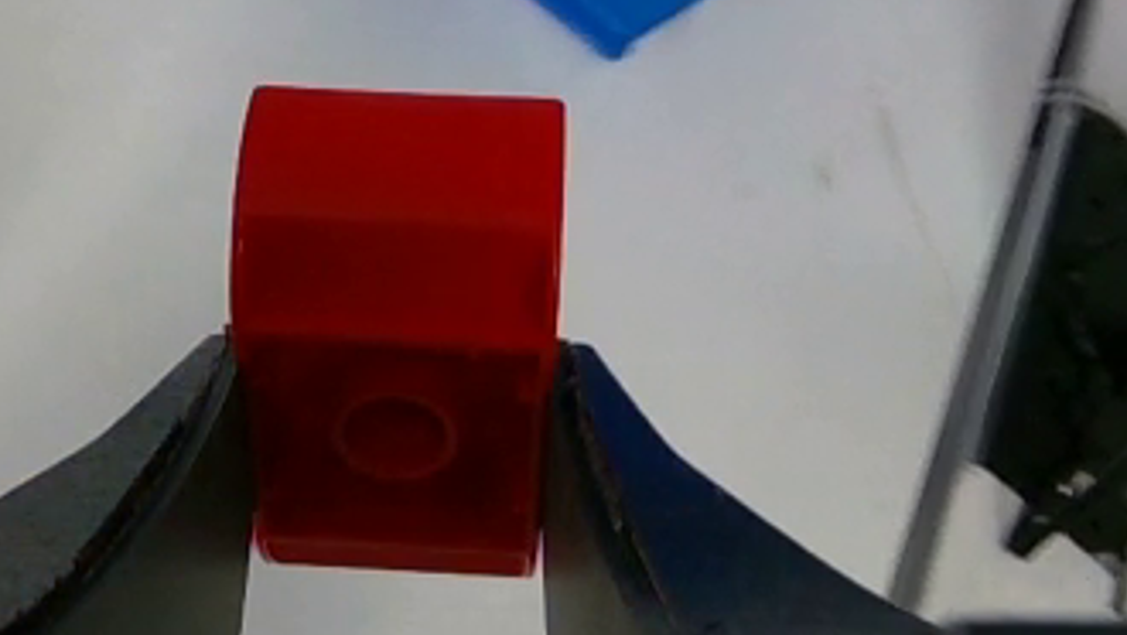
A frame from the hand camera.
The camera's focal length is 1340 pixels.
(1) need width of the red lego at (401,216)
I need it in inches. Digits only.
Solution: 1.2
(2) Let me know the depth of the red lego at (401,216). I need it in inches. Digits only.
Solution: 5.1
